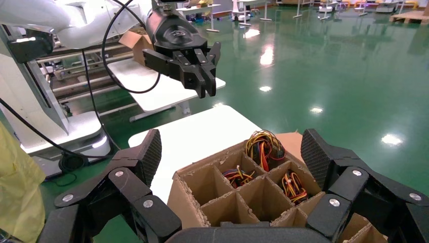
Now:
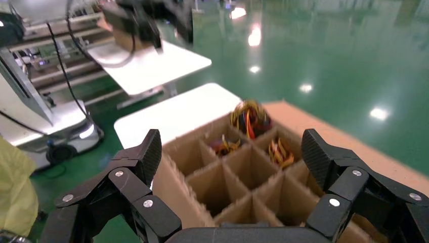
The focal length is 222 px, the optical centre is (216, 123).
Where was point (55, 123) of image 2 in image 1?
[70, 132]
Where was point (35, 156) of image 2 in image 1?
[49, 163]
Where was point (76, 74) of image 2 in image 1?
[94, 86]
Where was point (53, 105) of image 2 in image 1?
[70, 114]
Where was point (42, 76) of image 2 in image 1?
[63, 87]
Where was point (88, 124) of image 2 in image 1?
[102, 135]
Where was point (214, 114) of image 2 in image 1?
[226, 136]
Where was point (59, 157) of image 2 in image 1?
[71, 166]
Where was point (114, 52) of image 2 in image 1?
[132, 68]
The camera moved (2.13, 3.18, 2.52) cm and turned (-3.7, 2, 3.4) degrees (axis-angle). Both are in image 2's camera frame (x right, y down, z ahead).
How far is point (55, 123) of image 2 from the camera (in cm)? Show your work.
Same point in image 1: (70, 132)
Lens distortion: small
Corrected for the turn = (70, 132) rotated by (3.7, -2, -3.4) degrees = (59, 127)
Disparity in x = 59 - 55 = 4 px, too small to triangulate
Estimated depth ≈ 170.1 cm
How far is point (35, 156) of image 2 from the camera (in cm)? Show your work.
Same point in image 1: (49, 163)
Lens distortion: small
Corrected for the turn = (49, 163) rotated by (3.7, -2, -3.4) degrees = (41, 159)
Disparity in x = 41 - 35 = 6 px, too small to triangulate
Estimated depth ≈ 161.5 cm
